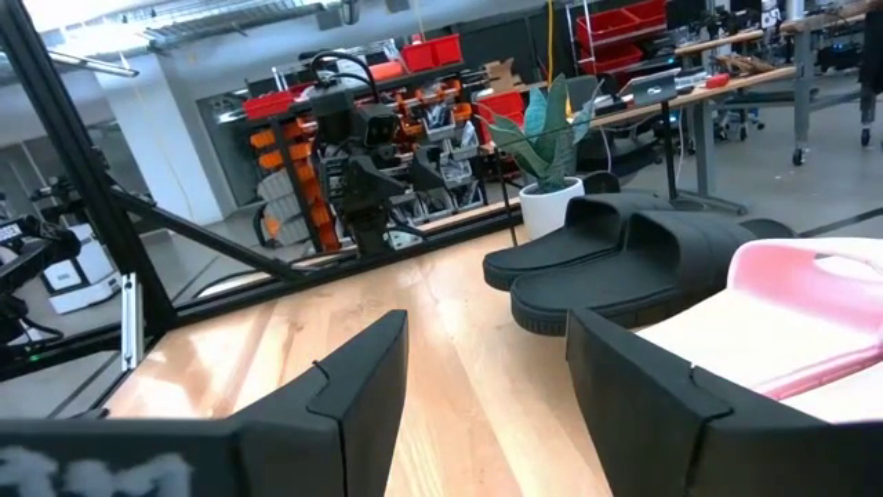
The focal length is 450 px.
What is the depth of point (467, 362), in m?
0.439
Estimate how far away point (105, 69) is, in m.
4.424
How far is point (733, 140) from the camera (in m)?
4.257
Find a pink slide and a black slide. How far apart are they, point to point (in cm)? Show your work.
Pink slide: at (782, 333), depth ≈ 25.5 cm
Black slide: at (589, 236), depth ≈ 45.8 cm
Offset in the image plane ≈ 7.8 cm
Depth offset = 45.8 − 25.5 = 20.3 cm
Straight-line distance = √(offset in the image plane² + depth offset²) = √(7.8² + 20.3²) = 21.7 cm
